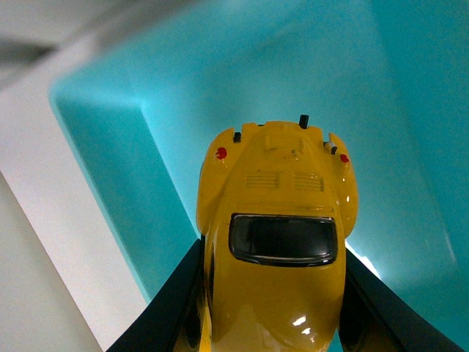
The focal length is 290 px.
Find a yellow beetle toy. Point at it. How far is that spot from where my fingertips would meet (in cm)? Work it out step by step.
Where the fingertips would meet: at (259, 241), depth ≈ 10.2 cm
Yellow beetle toy: at (278, 219), depth ≈ 6.9 cm
Forward = object depth − fingertip depth = 6.9 − 10.2 = -3.3 cm
Right of the fingertips ≈ 0.2 cm
Down from the fingertips ≈ -1.2 cm
Straight-line distance = √(forward² + right² + down²) = √((-3.3)² + 0.2² + (-1.2)²) = 3.5 cm
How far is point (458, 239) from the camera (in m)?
0.246
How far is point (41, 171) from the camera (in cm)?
32.4
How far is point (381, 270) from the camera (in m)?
0.274
